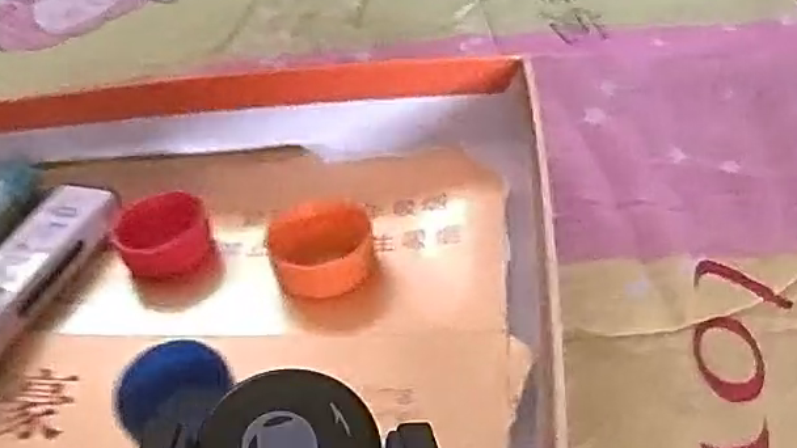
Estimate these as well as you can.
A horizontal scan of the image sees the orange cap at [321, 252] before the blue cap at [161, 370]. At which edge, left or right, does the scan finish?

left

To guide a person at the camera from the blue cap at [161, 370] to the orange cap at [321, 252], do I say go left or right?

right

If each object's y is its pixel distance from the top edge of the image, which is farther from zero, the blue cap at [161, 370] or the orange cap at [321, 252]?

the blue cap

